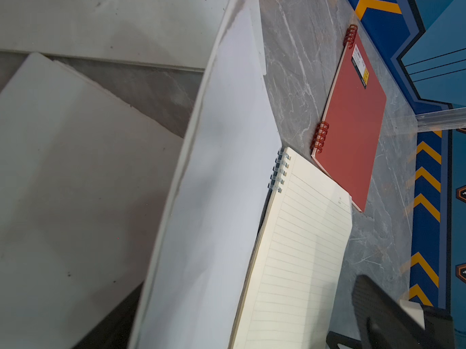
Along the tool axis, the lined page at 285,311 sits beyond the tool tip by 10.1 centimeters.
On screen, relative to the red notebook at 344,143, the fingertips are lower.
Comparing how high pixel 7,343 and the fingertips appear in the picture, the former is lower.
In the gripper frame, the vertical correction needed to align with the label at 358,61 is 4.9 centimeters up.
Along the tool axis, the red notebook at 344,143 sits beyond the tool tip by 28.5 centimeters.
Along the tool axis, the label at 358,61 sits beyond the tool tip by 39.0 centimeters.
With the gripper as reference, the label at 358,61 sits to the right.
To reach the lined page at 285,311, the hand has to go right.
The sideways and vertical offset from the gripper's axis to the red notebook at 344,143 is 14.1 centimeters right and 6.0 centimeters down.
